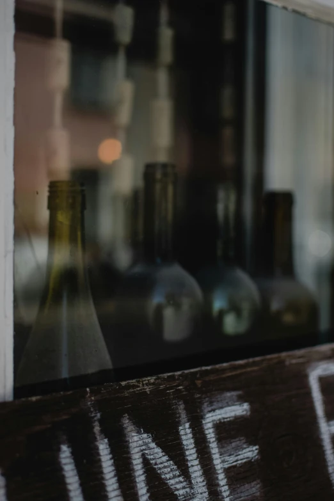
<question>In this image, is the bottle neck at <66, 235> over 90 cm away from the camera? (yes/no)</question>
<answer>No</answer>
<question>How far away does the wine bottle at <65, 308> sit from the point where this was shot (centimetres)? Roughly is fine.</question>
<answer>57 cm</answer>
<question>I'm trying to tell which is farther from the camera, point <242, 182> or point <22, 315>.</question>
<answer>Point <242, 182></answer>
<question>At what distance from the camera does point <199, 400> appear (centimetres)? Roughly is fine.</question>
<answer>56 cm</answer>
